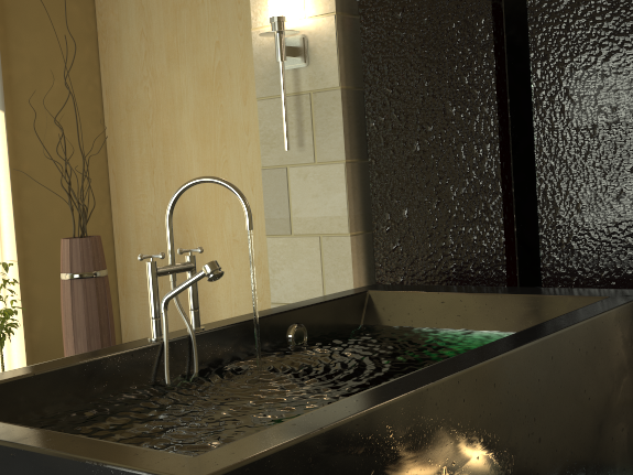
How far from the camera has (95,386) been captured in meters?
2.55

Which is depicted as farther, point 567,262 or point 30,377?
point 567,262

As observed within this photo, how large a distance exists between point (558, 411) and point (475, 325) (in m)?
0.79

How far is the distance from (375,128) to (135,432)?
7.05 feet

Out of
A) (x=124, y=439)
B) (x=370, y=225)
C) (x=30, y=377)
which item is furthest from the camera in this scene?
(x=370, y=225)

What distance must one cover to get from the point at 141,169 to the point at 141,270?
0.57m

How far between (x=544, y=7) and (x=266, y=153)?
4.53ft

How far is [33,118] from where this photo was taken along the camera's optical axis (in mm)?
5078

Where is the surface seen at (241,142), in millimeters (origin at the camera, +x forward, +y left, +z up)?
(4885, 377, 475)

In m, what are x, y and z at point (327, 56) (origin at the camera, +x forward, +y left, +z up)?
(4.14, -0.04, 0.76)

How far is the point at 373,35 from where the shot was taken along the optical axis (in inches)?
158

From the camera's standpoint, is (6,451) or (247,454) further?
(6,451)

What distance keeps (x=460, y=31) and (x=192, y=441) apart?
7.34ft

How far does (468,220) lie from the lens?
151 inches

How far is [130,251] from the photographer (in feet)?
17.9

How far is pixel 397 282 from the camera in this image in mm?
4056

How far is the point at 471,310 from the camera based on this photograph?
131 inches

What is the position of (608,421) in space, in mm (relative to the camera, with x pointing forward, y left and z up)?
(2810, -815, -516)

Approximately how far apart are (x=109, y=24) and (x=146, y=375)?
10.4 feet

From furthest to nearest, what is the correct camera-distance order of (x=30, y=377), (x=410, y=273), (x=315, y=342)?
(x=410, y=273), (x=315, y=342), (x=30, y=377)

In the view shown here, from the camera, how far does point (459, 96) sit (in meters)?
3.81

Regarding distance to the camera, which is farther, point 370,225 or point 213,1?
point 213,1

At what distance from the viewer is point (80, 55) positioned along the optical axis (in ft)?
17.5
